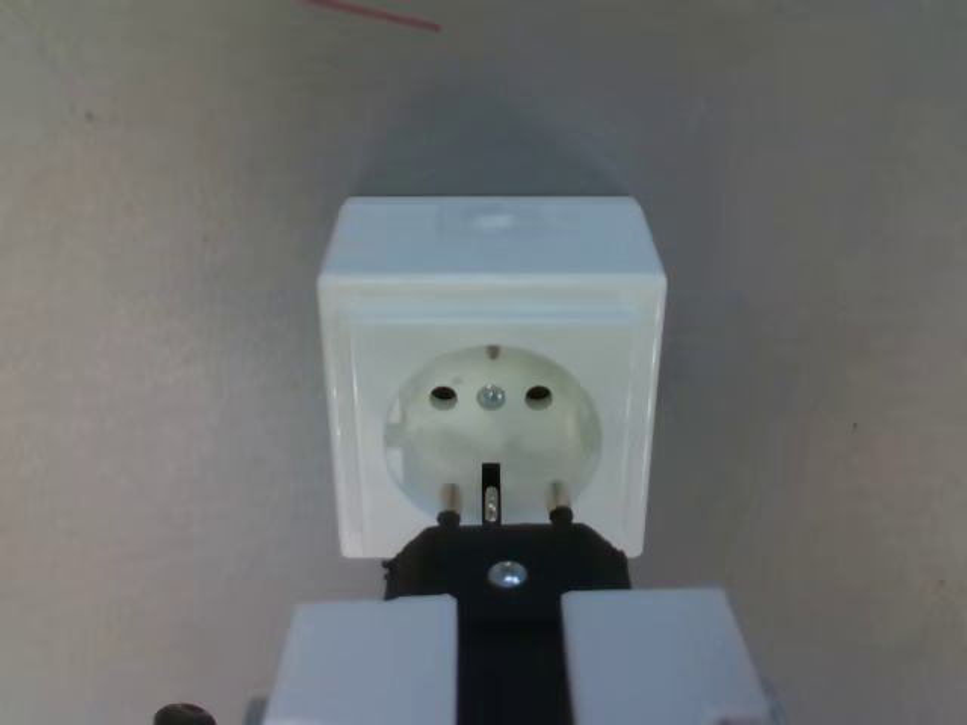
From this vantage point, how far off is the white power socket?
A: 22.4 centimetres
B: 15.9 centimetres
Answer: B
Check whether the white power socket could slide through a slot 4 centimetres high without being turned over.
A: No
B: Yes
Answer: A
